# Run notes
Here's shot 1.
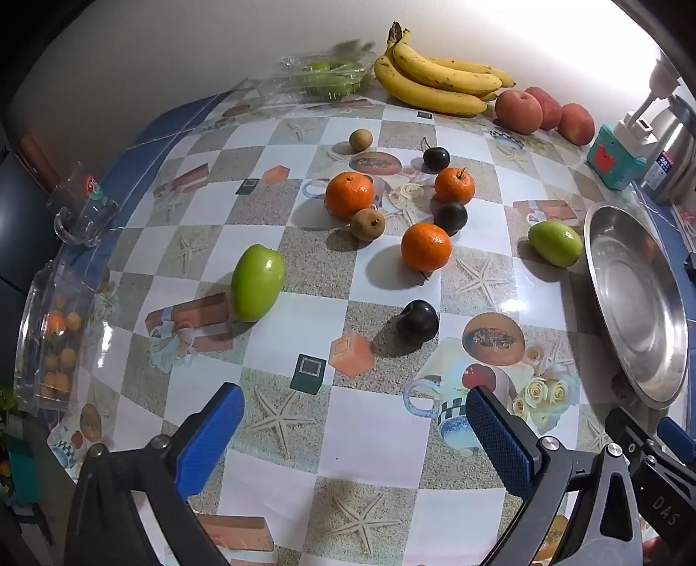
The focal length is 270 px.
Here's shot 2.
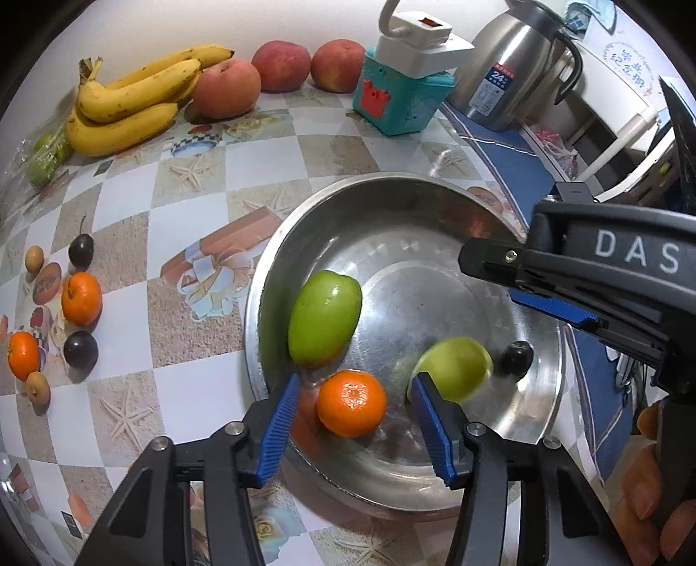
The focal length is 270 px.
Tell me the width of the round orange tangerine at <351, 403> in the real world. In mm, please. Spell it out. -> Thirty-seven millimetres
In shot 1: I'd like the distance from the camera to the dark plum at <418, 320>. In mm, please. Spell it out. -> One hundred sixty-three millimetres
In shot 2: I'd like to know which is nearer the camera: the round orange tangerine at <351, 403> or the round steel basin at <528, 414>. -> The round orange tangerine
